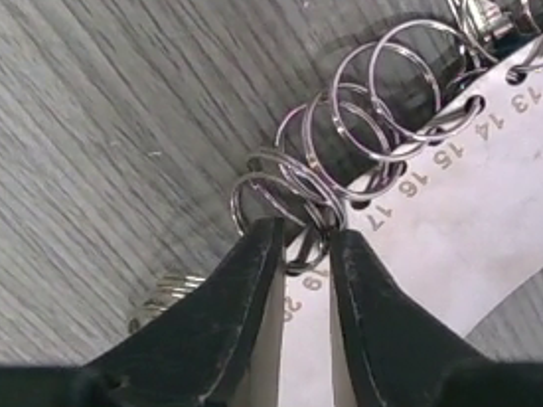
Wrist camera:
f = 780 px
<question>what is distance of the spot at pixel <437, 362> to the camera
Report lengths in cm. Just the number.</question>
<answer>8.2</answer>
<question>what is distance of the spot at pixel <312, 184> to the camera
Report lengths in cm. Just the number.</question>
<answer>15.3</answer>
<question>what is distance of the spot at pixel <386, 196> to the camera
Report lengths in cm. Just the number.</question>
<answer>15.3</answer>
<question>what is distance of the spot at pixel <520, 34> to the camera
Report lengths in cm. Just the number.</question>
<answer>14.4</answer>
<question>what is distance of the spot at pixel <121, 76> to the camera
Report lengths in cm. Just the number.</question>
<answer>14.0</answer>
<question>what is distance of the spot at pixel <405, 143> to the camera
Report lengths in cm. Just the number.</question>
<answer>14.9</answer>
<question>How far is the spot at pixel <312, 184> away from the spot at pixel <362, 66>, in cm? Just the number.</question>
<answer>2.5</answer>
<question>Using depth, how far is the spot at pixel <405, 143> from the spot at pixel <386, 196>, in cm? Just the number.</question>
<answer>1.1</answer>
